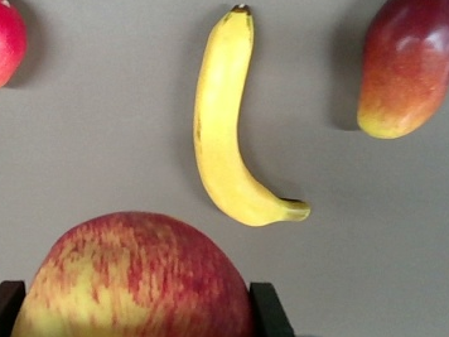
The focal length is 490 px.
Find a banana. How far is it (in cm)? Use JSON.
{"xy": [233, 189], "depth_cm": 40.1}
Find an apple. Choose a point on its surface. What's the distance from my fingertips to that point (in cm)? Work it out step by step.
Where the fingertips would meet: pixel (136, 316), depth ≈ 16.4 cm
Apple: pixel (133, 333), depth ≈ 11.5 cm
Forward = object depth − fingertip depth = 11.5 − 16.4 = -4.9 cm
Right of the fingertips ≈ 0.2 cm
Down from the fingertips ≈ -1.4 cm
Straight-line distance = √(forward² + right² + down²) = √((-4.9)² + 0.2² + (-1.4)²) = 5.1 cm
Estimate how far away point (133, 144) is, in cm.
43.4
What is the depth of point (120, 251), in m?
0.130
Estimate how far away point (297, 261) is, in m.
0.457
